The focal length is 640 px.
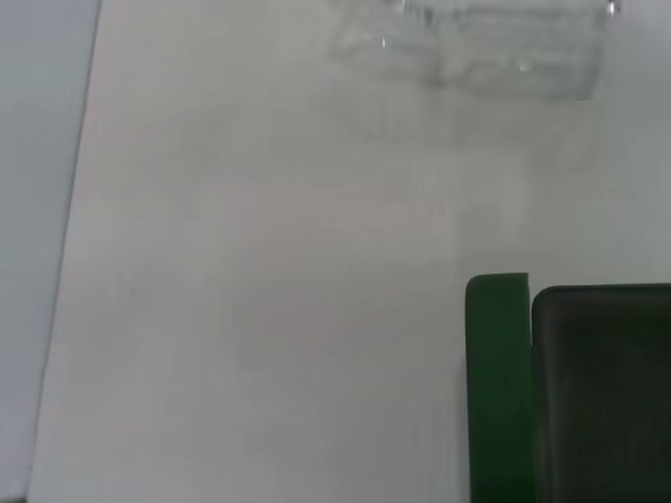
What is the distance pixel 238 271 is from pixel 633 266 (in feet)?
0.662

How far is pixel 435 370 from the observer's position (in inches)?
11.66

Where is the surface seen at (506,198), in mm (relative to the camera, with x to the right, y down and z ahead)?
(82, -26, 296)

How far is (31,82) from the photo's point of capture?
0.413 m

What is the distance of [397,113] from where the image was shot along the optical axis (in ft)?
1.090

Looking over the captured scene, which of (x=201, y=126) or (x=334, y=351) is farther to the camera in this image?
(x=201, y=126)

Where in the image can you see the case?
(498,389)

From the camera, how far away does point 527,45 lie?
1.002 feet

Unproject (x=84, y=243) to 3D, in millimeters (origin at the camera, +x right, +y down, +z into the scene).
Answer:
(-162, -7, 427)

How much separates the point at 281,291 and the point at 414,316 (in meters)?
0.078

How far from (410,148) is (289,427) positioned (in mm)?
155

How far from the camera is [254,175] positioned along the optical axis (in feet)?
1.218

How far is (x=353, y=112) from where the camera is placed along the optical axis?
0.346 metres

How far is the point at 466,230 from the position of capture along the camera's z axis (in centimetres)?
30.3

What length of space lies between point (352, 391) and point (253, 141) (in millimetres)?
158

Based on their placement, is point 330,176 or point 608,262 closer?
point 608,262

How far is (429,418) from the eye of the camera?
0.960 feet
